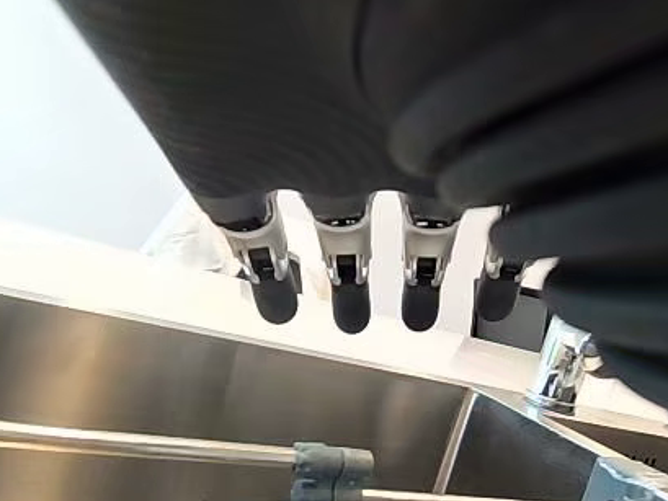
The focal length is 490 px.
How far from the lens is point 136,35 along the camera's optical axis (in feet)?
0.228

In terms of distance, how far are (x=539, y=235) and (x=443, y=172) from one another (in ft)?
0.060

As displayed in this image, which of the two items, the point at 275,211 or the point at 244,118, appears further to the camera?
the point at 275,211

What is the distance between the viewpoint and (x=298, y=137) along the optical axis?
0.276ft

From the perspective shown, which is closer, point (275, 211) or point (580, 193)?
point (580, 193)

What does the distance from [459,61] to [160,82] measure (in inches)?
1.67

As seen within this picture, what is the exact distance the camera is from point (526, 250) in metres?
0.073

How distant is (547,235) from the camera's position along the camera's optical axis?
6.8 centimetres

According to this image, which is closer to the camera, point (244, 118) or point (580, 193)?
point (580, 193)

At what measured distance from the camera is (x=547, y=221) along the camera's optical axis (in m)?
0.066

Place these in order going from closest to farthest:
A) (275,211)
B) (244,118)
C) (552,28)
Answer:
1. (552,28)
2. (244,118)
3. (275,211)

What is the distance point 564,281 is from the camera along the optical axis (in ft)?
0.226

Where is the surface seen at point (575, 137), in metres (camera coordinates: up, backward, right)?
(0.014, -0.058, 0.029)

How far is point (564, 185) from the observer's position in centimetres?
6.4

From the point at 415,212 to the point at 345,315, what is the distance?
74mm

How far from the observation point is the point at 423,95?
0.068 meters

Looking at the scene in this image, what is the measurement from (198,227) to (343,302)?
0.561m

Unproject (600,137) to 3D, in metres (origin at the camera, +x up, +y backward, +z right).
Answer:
(0.013, -0.056, 0.031)

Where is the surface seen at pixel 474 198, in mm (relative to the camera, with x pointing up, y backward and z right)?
(8, -76, 22)

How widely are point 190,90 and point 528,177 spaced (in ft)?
0.163

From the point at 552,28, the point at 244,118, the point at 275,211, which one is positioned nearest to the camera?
the point at 552,28

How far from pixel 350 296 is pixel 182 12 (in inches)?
5.27

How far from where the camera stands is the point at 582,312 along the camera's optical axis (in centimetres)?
6.8
